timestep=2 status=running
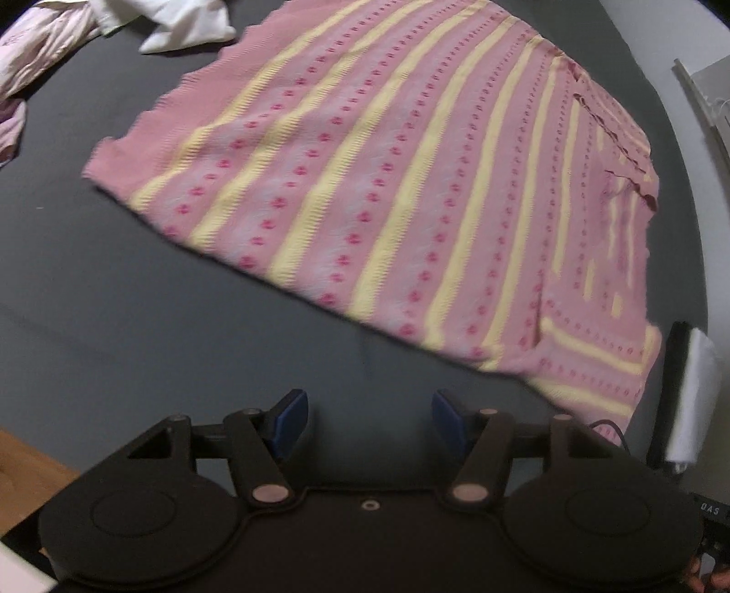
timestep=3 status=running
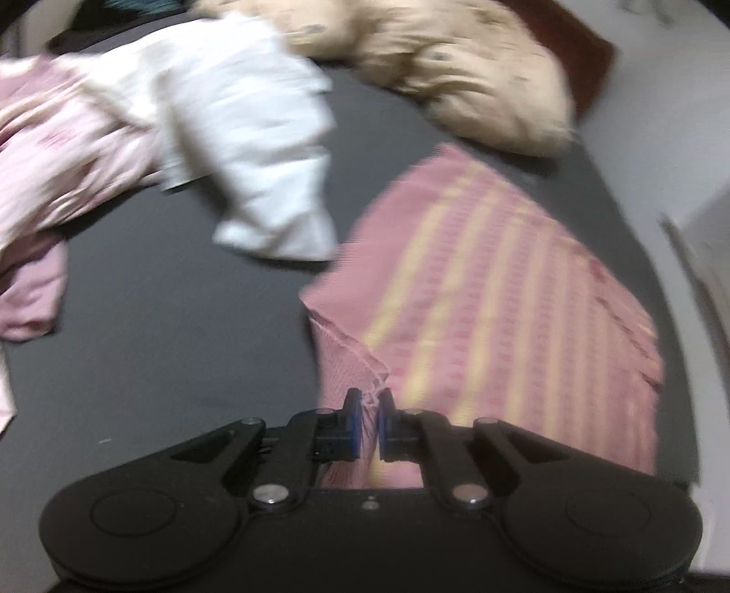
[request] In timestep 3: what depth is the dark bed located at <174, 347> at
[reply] 187 millimetres
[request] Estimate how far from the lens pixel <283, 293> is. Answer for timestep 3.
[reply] 240 millimetres
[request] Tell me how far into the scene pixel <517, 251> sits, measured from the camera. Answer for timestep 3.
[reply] 411 millimetres
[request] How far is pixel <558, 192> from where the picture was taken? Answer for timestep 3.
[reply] 636 millimetres
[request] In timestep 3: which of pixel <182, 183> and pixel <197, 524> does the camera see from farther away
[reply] pixel <182, 183>
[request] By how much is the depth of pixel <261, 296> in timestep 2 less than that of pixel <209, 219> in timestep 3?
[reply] 51 millimetres
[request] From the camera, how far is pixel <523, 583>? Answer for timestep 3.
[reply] 35 millimetres
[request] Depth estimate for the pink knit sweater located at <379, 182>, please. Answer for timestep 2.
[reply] 230 millimetres
